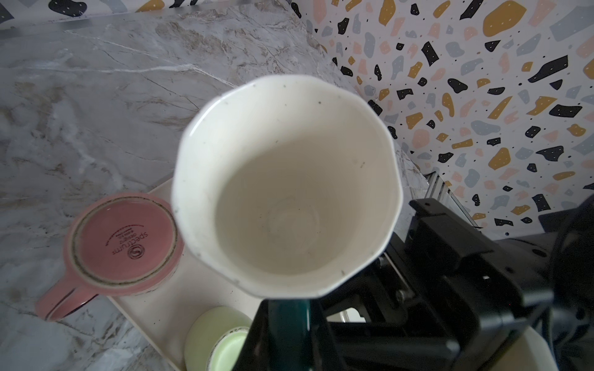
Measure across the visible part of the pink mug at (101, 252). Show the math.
Physical size ~ 7.2 cm
Opposite edges: (88, 209), (115, 296)
Size in pixels = sqrt((115 - 88)**2 + (296 - 209)**2) = 91 px
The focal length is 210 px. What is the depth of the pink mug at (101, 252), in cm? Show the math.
Depth = focal length * physical size / size in pixels = 210 * 7.2 / 91 = 16.6 cm
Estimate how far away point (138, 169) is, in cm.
31.1
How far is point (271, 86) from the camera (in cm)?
8.4
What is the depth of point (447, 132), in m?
0.637
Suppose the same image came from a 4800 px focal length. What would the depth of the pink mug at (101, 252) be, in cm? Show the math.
Depth = focal length * physical size / size in pixels = 4800 * 7.2 / 91 = 379.8 cm
